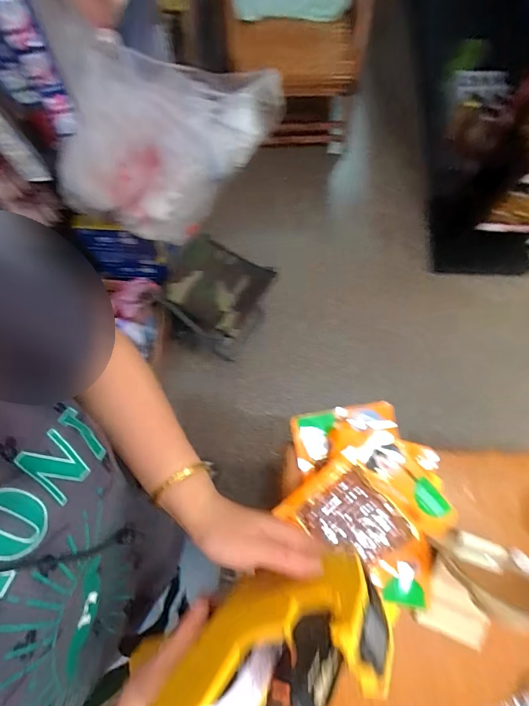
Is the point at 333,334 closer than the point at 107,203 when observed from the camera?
No

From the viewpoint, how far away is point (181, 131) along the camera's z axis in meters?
0.663

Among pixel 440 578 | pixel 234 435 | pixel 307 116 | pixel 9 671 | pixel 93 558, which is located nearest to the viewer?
pixel 9 671

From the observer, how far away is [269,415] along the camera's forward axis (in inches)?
51.91

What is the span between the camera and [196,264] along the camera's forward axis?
3.743ft

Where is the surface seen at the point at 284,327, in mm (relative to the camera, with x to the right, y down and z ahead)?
(70, -92, 1442)

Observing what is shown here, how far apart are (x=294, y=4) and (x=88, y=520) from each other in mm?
1677

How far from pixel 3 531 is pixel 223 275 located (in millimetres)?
1012

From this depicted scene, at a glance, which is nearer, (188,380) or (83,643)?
(83,643)

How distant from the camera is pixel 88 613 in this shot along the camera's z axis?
263 millimetres

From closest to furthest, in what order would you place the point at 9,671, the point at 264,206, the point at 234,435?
the point at 9,671 < the point at 234,435 < the point at 264,206

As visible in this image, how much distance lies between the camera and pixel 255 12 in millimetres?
1331

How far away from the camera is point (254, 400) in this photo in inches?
52.70

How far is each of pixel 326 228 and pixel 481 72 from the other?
0.732 metres

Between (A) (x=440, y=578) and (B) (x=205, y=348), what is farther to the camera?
(B) (x=205, y=348)

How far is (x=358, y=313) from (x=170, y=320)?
27.09 inches

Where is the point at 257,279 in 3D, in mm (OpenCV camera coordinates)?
(-29, -220, 1147)

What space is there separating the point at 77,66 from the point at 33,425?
25.20 inches

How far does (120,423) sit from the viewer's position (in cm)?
34.1

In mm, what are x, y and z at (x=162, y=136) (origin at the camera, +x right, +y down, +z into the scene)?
(-185, -384, 670)

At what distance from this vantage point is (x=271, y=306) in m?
1.432

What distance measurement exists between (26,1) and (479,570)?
93.8 centimetres

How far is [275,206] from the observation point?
5.271ft
